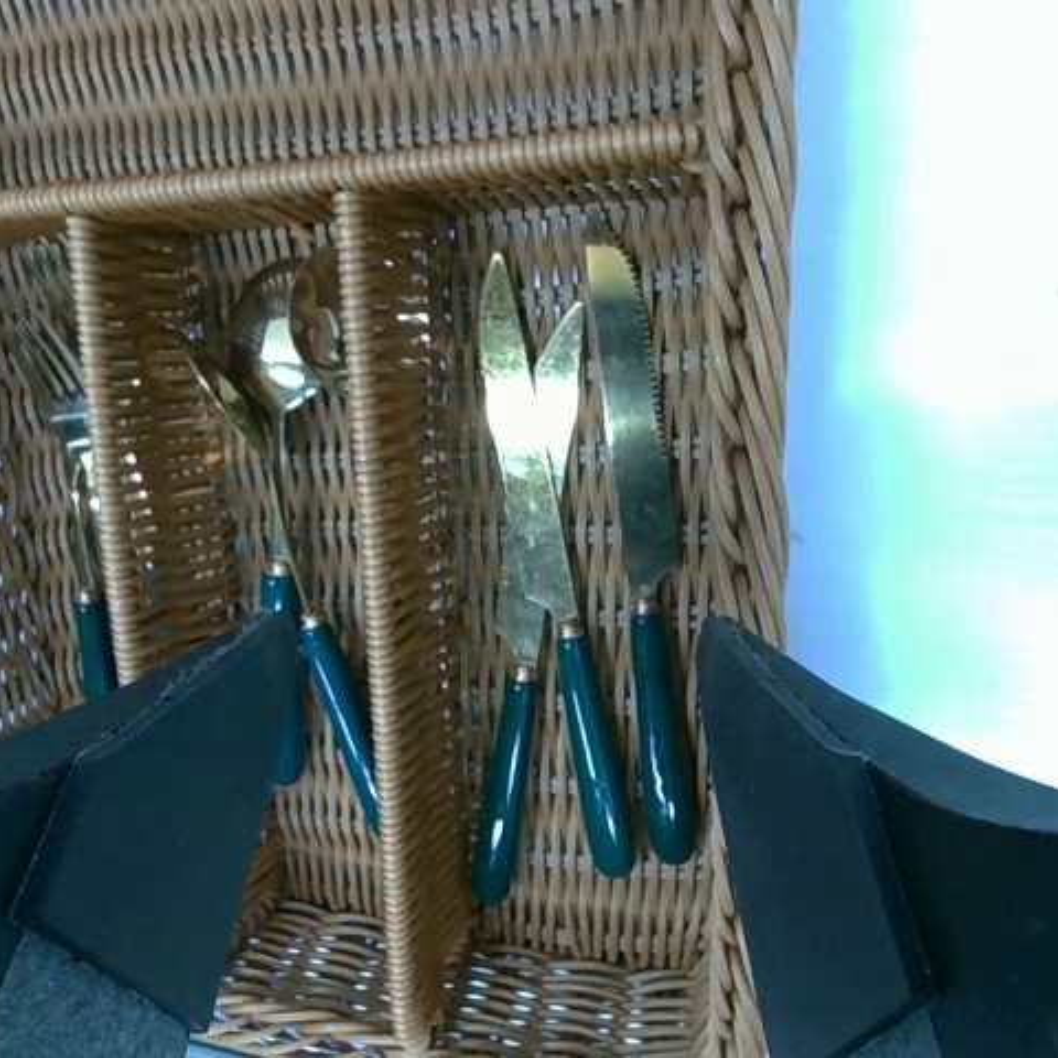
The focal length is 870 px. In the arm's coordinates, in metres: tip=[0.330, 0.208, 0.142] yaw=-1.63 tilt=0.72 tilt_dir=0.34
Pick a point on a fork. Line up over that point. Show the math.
Fork: at (45, 342)
Going straight down, the gripper lands at: (634, 509)
Offset right in the picture ≈ -0.210 m
Offset up in the picture ≈ 0.047 m
Picture right, in the arm's axes = (cos(yaw), sin(yaw)) = (cos(-1.63), sin(-1.63)) = (-0.059, -0.998)
Picture up, in the arm's axes = (-sin(yaw), cos(yaw)) = (0.998, -0.059)
Move = offset right × picture right + offset up × picture up = -0.210 × (-0.059, -0.998) + 0.047 × (0.998, -0.059) = (0.059, 0.207) m
Target = tip + move = (0.330, 0.208) + (0.059, 0.207) = (0.389, 0.415) m
Length of the move = √(0.059² + 0.207²) = 0.215 m
Lined up before moving (within 0.02 m)? 0.215 ≥ 0.02, so no
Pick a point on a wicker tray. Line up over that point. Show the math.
Wicker tray: at (190, 142)
Going straight down, the gripper lands at: (634, 509)
Offset right in the picture ≈ -0.147 m
Offset up in the picture ≈ 0.110 m
Picture right, in the arm's axes = (cos(yaw), sin(yaw)) = (cos(-1.63), sin(-1.63)) = (-0.059, -0.998)
Picture up, in the arm's axes = (-sin(yaw), cos(yaw)) = (0.998, -0.059)
Move = offset right × picture right + offset up × picture up = -0.147 × (-0.059, -0.998) + 0.110 × (0.998, -0.059) = (0.118, 0.140) m
Target = tip + move = (0.330, 0.208) + (0.118, 0.140) = (0.448, 0.348) m
Length of the move = √(0.118² + 0.140²) = 0.183 m
Lined up before moving (within 0.02 m)? 0.183 ≥ 0.02, so no
